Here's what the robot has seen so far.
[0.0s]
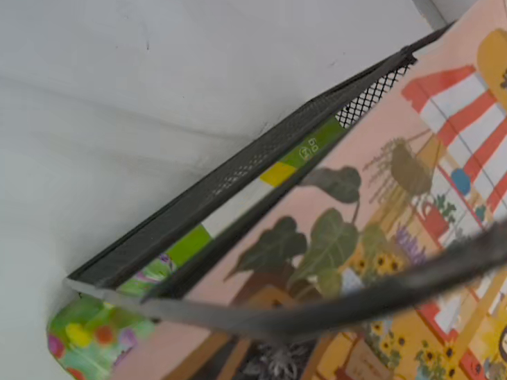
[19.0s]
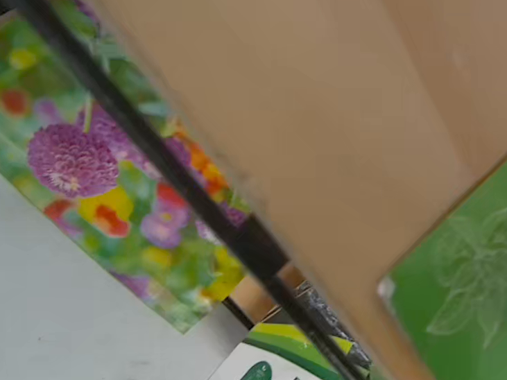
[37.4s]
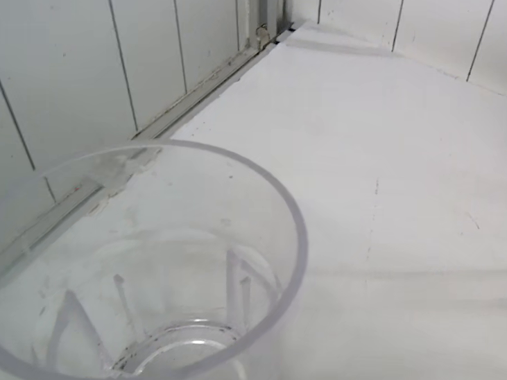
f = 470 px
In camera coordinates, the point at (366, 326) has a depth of 219 millimeters.
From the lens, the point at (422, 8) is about 415 millimeters away.
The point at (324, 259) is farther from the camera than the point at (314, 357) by 40 millimeters.
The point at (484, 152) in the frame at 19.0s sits 80 millimeters from the camera.
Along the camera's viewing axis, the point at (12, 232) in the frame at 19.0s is 211 millimeters out.
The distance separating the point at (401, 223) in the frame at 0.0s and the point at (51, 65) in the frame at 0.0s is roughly 190 millimeters.
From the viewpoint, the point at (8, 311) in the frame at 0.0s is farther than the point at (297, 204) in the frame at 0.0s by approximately 131 millimeters.
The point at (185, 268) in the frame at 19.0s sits 208 millimeters from the camera.
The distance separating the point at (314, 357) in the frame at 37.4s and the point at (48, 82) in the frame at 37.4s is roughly 226 millimeters.
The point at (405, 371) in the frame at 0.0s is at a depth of 105 millimeters.
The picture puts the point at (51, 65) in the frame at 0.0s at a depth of 247 millimeters.
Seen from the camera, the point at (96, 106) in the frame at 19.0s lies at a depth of 197 millimeters.
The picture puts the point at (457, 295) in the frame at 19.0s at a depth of 79 millimeters.
